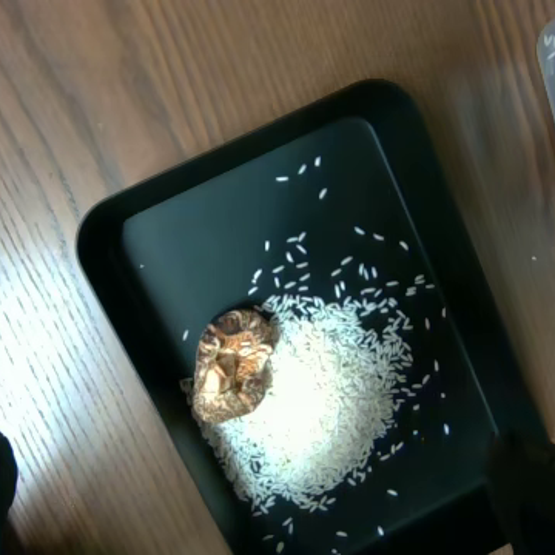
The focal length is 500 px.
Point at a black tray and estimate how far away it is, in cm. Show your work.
Pixel: (174, 236)
Opposite edges: (172, 433), (486, 288)
Size in the image = √((486 - 172)² + (433 - 288)²) = 346 px
Actual size ≈ 19.4 cm
Distance from the camera = focal length × actual size / size in the image = 500 × 19.4 / 346 = 28.0 cm
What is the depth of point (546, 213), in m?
0.31
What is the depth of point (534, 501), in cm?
8.2
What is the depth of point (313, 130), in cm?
28.4
